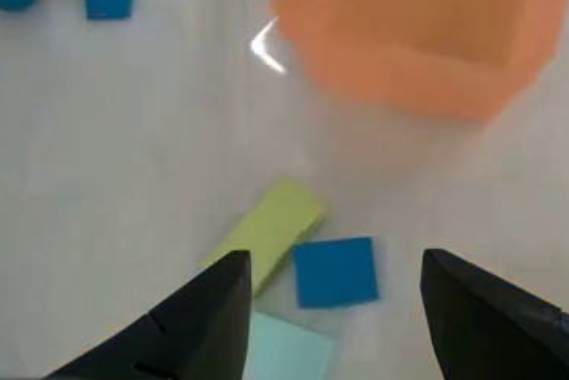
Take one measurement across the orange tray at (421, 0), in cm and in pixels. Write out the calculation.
Physical span ≈ 12.8 cm
Opposite edges: (279, 18), (563, 18)
Span in pixels = 563 − 279 = 284 px
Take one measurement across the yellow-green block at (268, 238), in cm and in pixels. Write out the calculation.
Physical span ≈ 2.9 cm
Opposite edges: (244, 216), (286, 254)
Span in pixels = √((286 − 244)² + (254 − 216)²) = 57 px
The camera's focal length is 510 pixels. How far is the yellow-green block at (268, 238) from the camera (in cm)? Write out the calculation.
Distance from the camera = focal length × physical span / span in pixels = 510 × 2.9 / 57 = 25.9 cm
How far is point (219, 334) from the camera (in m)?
0.08
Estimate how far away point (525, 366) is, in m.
0.07
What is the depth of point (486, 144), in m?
0.27
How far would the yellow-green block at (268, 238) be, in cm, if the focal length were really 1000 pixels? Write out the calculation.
Distance from the camera = focal length × physical span / span in pixels = 1000 × 2.9 / 57 = 50.9 cm
